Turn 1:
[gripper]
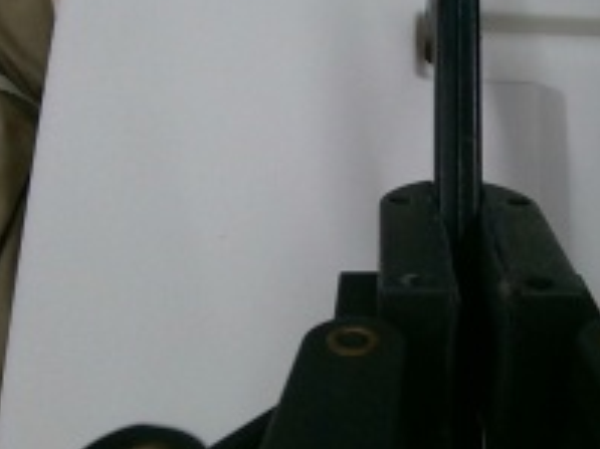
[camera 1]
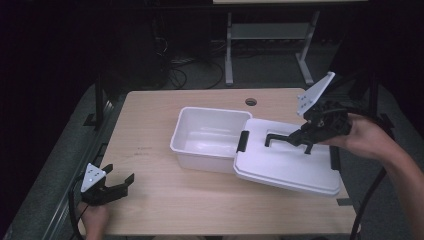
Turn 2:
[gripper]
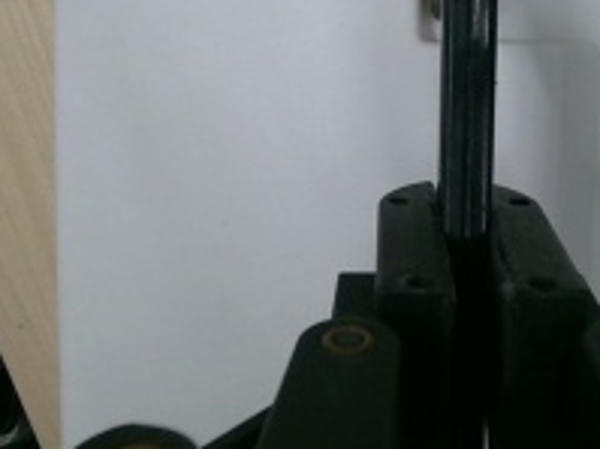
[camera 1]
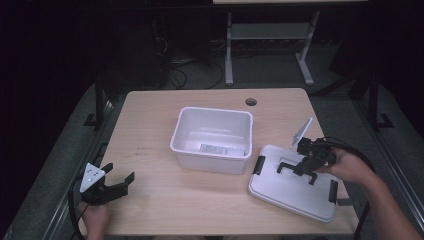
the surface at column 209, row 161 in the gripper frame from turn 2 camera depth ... 0.189 metres
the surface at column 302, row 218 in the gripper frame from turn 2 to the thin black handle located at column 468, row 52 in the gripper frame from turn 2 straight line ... 0.105 metres
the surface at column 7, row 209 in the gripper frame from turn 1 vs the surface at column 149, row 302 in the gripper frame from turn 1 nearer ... The surface at column 149, row 302 in the gripper frame from turn 1
